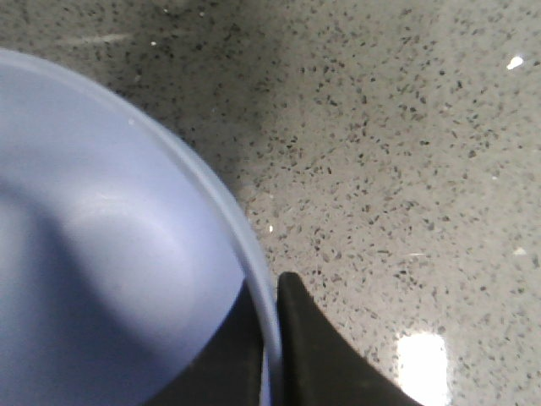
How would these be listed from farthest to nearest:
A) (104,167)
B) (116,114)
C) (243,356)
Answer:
1. (104,167)
2. (116,114)
3. (243,356)

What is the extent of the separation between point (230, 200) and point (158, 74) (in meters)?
0.099

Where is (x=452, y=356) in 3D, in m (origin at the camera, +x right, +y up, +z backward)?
(0.078, -0.071, -0.182)

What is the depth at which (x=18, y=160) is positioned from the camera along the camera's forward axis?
13.5 cm

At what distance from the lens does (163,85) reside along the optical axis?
0.183m

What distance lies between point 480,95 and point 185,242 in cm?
13.2

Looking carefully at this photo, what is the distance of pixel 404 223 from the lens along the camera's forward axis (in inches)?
7.04

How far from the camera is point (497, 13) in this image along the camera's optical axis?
168 millimetres

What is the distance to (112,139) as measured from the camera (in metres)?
0.126

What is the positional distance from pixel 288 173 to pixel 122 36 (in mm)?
95

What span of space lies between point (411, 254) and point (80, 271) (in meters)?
0.132

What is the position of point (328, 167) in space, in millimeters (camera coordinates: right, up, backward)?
(24, 11, -180)

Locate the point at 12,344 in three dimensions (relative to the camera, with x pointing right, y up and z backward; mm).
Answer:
(-91, -52, -145)

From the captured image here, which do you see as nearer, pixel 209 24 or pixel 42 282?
pixel 42 282

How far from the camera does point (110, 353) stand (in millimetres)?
149

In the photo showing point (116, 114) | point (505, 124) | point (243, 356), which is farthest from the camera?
point (505, 124)

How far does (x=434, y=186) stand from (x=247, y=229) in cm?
10.3

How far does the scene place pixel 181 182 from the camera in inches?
5.14

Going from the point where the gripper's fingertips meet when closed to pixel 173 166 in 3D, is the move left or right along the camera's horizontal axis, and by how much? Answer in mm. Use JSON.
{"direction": "left", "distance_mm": 31}

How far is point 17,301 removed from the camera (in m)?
0.147

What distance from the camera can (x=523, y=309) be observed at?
17.7 centimetres

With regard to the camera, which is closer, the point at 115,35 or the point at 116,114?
the point at 116,114

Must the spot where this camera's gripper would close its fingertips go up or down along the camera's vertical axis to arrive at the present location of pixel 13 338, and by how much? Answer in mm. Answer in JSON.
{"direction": "down", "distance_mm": 19}

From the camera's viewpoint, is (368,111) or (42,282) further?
(368,111)

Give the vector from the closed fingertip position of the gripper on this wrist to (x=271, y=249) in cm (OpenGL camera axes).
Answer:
(-0.2, 0.7, -6.8)

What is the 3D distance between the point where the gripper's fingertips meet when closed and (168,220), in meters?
0.051

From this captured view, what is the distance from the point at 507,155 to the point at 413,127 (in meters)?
0.040
